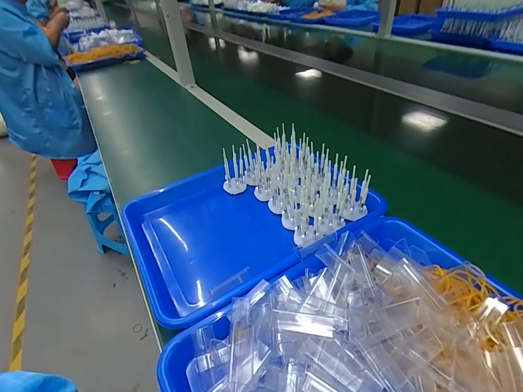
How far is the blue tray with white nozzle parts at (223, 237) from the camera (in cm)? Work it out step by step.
Opposite edges: (148, 299), (293, 232)
Real size ≈ 23.9 cm
Size in pixels = √((293 − 148)² + (299 − 232)²) = 160 px
Focal length ≈ 300 px
Depth = focal length × real size ÷ size in pixels = 300 × 23.9 ÷ 160 = 44.8 cm
